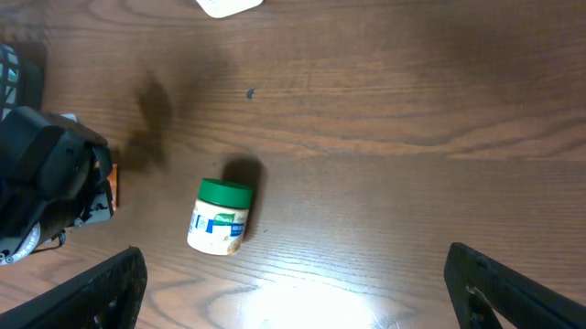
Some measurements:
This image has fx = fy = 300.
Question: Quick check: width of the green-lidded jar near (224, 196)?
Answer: 6.2 centimeters.

